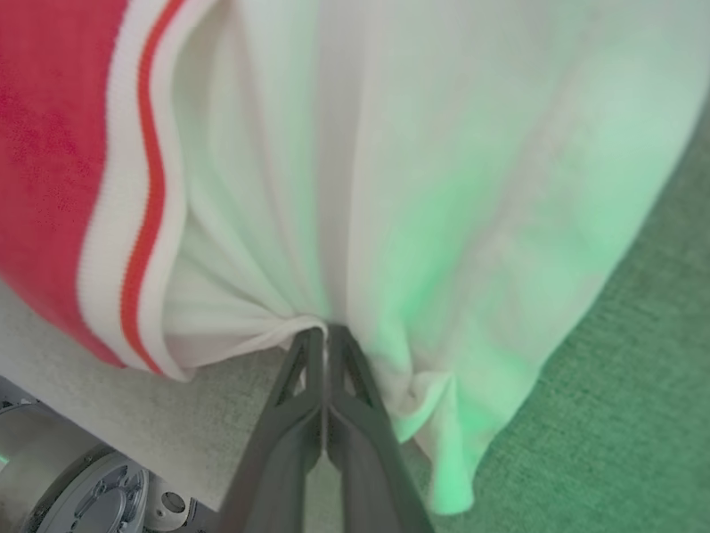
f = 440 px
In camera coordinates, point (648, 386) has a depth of 0.09 metres.
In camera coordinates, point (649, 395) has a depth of 0.09 metres.
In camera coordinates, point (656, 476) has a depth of 0.09 metres.
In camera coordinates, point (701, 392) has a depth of 0.09 metres.
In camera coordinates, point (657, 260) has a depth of 0.08 metres.
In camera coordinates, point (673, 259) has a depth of 0.08 metres.
